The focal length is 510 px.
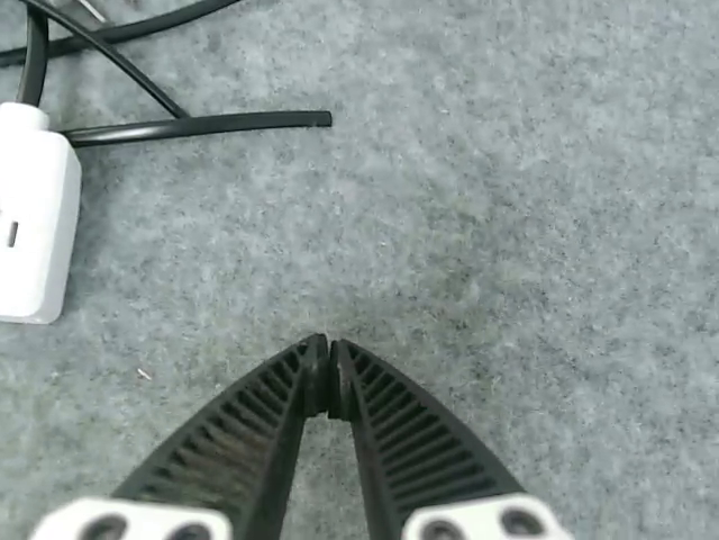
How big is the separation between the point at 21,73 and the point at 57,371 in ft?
0.30

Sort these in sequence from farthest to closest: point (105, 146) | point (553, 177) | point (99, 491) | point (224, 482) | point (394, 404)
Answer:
point (553, 177) > point (105, 146) > point (99, 491) > point (394, 404) > point (224, 482)

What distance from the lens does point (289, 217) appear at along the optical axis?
164 millimetres

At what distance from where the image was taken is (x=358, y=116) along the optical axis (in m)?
0.18

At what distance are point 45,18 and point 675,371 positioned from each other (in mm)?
237

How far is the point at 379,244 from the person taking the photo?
6.66 inches

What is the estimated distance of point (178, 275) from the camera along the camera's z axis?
0.15 m

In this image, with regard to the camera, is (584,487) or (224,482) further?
(584,487)

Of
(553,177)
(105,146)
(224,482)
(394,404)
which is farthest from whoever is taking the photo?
(553,177)

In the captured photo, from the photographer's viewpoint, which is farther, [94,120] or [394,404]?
[94,120]

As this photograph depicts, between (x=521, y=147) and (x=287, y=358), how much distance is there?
0.13 metres

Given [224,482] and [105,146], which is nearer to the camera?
[224,482]

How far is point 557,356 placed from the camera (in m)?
0.17

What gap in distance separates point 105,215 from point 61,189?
0.71 inches

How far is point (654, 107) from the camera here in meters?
0.22

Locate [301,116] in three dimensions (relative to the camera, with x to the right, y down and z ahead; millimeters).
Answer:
(-18, -51, 174)

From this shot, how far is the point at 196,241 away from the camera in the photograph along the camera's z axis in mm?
156

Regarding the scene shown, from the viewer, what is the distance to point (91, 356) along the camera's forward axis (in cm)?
14.1

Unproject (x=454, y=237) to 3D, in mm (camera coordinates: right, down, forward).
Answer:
(35, -10, 177)

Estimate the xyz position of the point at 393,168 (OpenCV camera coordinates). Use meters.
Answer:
(0.014, -0.034, 0.178)

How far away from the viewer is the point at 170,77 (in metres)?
0.17

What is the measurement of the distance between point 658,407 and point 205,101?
0.19 meters

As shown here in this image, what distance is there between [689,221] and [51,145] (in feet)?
0.73
